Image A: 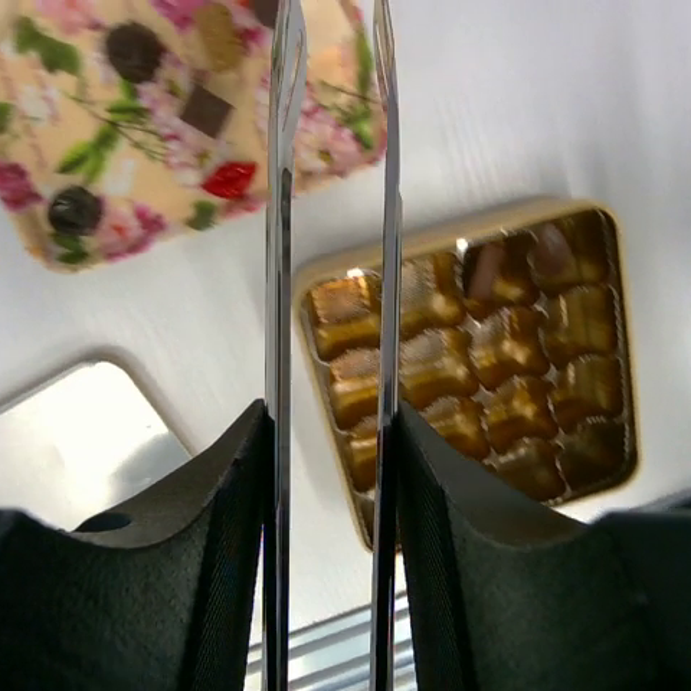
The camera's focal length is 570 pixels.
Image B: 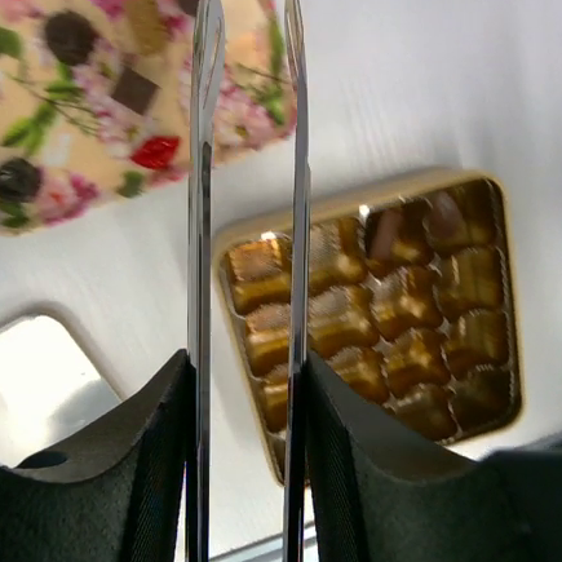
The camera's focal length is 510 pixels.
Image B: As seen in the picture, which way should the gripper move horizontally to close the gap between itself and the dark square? Left
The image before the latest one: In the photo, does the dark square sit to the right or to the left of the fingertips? Left
